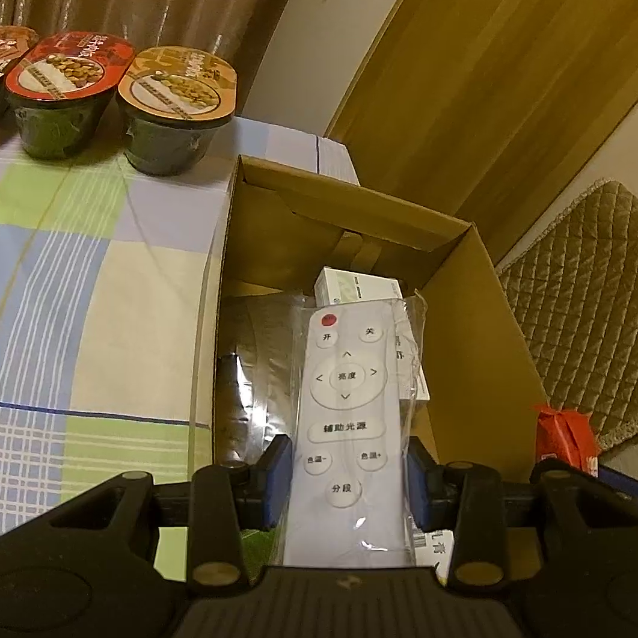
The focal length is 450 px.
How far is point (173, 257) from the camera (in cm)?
38.3
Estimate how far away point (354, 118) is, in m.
0.616
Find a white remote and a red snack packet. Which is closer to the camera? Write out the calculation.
White remote: at (345, 511), depth ≈ 13.6 cm
Red snack packet: at (566, 435), depth ≈ 17.9 cm
Comparison: 13.6 < 17.9
Closer to the camera: white remote
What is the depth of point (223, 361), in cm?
26.6
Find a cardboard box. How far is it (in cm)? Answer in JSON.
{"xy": [295, 223], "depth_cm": 35.1}
